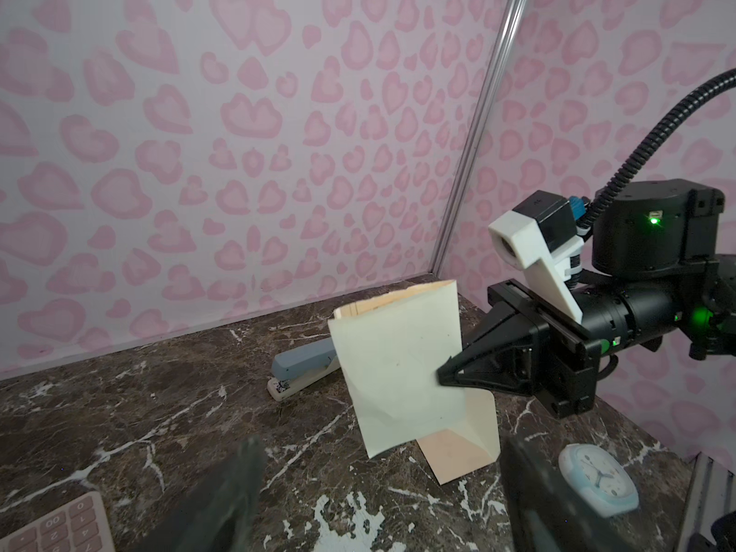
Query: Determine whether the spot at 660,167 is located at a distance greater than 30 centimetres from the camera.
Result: yes
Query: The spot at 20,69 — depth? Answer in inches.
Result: about 15.0 inches
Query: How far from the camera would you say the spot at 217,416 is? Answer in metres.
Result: about 0.480 metres
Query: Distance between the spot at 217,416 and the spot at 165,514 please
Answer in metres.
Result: about 0.125 metres
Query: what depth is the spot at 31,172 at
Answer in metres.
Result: about 0.423 metres
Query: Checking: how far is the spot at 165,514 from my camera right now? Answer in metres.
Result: about 0.370 metres
